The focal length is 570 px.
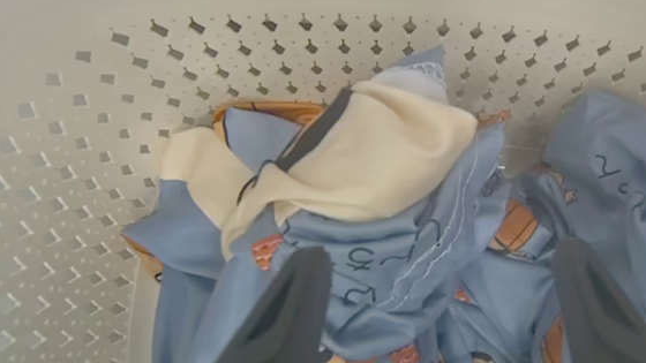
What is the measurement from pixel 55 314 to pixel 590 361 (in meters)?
0.192

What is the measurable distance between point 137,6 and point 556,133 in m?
0.153

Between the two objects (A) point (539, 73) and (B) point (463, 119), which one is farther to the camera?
(A) point (539, 73)

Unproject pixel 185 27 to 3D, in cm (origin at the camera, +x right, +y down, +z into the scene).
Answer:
(-4.5, -5.2, 20.1)

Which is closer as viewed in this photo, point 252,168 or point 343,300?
point 343,300

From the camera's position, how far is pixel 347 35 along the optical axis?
0.200m

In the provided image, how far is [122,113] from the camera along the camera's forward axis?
22.8 centimetres

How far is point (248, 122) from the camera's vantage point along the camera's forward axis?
238 millimetres

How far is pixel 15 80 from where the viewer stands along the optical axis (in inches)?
7.44

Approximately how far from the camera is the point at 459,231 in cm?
16.7

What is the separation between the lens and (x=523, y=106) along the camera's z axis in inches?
8.39

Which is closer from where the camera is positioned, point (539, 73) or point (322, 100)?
point (539, 73)

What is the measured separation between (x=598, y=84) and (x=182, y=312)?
0.588 feet

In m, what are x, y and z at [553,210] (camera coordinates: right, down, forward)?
(0.083, 0.011, 0.195)

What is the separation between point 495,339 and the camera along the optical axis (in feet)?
0.690

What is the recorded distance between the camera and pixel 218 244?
23.2 cm

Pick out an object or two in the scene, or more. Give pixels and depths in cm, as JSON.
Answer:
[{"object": "crumpled cloth", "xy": [413, 309], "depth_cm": 17.8}]

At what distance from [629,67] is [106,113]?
18.8 centimetres
